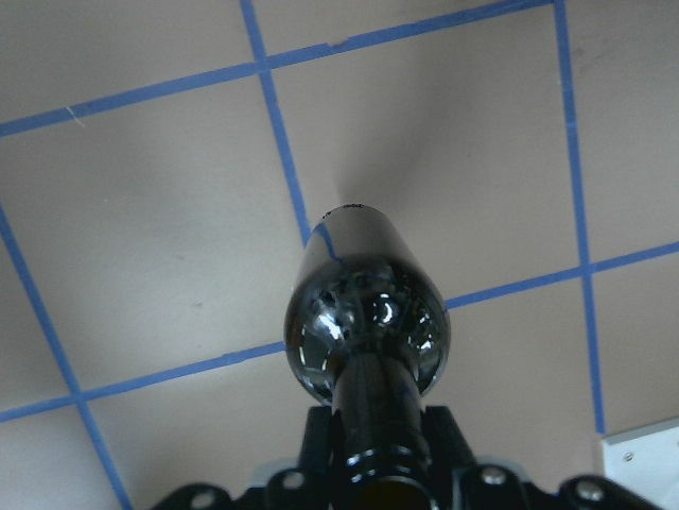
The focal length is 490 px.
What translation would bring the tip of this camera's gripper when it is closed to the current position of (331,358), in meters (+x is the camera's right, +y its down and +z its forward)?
(-0.016, -0.018, 0.029)

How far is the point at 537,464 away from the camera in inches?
20.36

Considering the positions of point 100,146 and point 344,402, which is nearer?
point 344,402

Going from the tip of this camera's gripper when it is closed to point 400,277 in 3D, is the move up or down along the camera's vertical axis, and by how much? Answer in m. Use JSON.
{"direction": "up", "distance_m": 0.048}

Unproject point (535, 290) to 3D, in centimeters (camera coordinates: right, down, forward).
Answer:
(18.2, 3.3, 46.3)

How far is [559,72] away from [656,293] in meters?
0.234

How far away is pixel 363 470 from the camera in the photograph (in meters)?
0.117

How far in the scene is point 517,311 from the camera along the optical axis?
468 millimetres

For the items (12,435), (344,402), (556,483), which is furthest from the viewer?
(556,483)

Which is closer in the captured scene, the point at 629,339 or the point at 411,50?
the point at 411,50

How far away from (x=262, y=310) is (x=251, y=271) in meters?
0.038

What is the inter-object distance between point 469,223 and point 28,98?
37.5 centimetres

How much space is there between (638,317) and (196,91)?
456mm

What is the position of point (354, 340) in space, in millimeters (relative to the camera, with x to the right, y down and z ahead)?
(5, 32, 186)

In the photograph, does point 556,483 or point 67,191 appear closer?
point 67,191

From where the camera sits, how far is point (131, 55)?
38.1 centimetres

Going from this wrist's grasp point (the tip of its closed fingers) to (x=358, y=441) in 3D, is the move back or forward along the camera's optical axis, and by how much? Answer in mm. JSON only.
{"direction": "back", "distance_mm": 28}

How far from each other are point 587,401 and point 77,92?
0.545m

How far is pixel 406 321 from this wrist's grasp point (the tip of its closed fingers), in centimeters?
4.8

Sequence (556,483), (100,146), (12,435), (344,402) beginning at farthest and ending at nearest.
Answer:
(556,483) → (12,435) → (100,146) → (344,402)

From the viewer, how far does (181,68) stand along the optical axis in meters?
0.387

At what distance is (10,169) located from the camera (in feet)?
1.298

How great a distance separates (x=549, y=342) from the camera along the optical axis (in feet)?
1.573

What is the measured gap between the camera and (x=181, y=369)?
455 mm

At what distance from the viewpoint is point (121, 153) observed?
0.400 m

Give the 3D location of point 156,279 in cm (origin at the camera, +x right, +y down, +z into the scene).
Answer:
(-16.1, 2.2, 43.0)

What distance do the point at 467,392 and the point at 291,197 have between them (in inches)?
10.14
